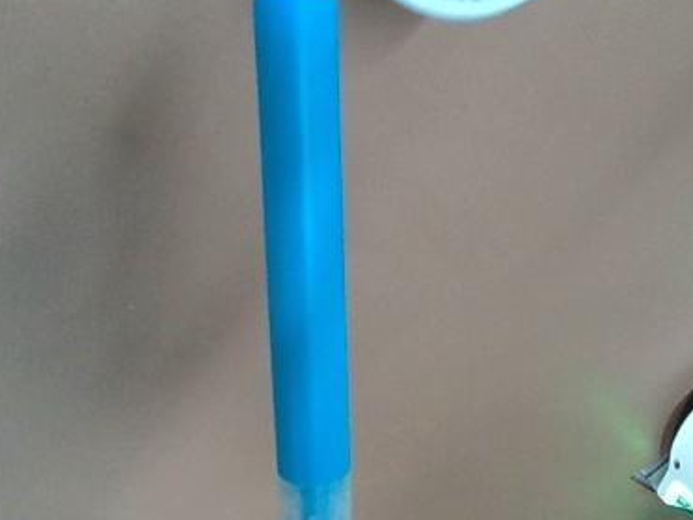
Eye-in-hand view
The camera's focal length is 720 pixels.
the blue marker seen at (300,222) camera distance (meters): 0.129
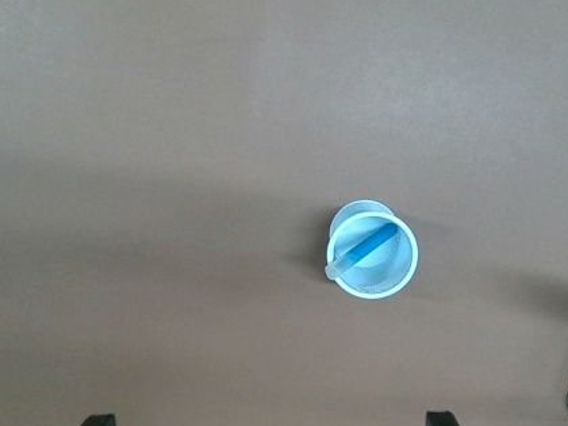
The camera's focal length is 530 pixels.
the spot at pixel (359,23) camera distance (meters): 0.579
